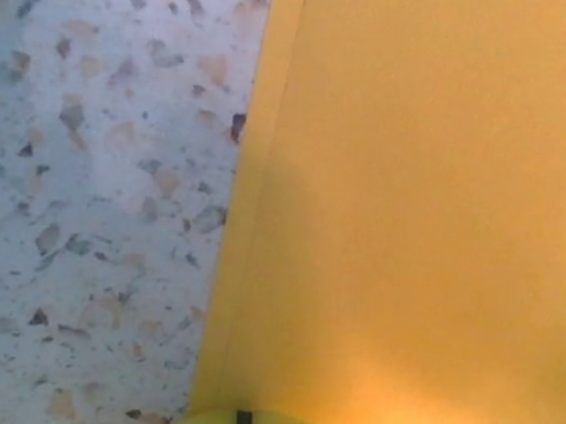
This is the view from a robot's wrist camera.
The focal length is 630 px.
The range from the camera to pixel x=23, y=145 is 6.4 centimeters.
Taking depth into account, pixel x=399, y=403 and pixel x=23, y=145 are 7.4 centimeters apart.
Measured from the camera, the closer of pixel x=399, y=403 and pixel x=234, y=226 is pixel x=234, y=226.
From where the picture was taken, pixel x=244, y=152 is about 7.9 centimeters away.
